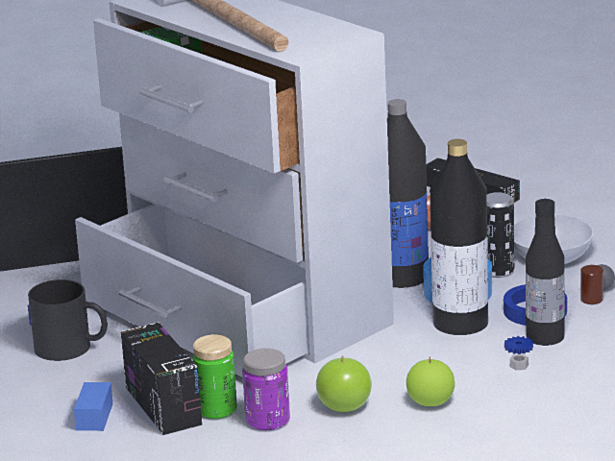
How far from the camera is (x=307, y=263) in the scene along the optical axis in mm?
3368

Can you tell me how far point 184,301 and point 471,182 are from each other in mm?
476

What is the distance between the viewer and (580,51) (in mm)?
4591

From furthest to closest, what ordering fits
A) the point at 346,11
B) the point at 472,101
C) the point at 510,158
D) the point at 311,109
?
the point at 346,11 > the point at 472,101 > the point at 510,158 > the point at 311,109

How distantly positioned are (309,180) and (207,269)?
0.419 metres

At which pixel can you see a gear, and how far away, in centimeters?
(518, 345), 344.3 centimeters

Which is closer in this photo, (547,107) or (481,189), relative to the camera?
(481,189)

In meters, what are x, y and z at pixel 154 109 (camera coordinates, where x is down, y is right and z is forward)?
(-0.188, -0.238, 3.447)

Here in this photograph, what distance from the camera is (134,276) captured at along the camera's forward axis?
3510 millimetres

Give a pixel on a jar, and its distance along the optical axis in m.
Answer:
(265, 389), 3.224 m

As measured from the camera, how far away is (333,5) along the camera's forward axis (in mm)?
4916

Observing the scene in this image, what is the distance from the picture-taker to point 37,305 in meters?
3.450

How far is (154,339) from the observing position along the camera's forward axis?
332.2 cm

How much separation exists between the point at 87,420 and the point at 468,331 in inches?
24.77

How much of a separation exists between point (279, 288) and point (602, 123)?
977mm

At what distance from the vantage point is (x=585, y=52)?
180.51 inches

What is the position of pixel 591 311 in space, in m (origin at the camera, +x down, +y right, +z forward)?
(0.130, 0.453, 3.550)

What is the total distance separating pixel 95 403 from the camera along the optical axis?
3.280 metres

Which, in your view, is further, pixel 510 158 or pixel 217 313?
pixel 510 158
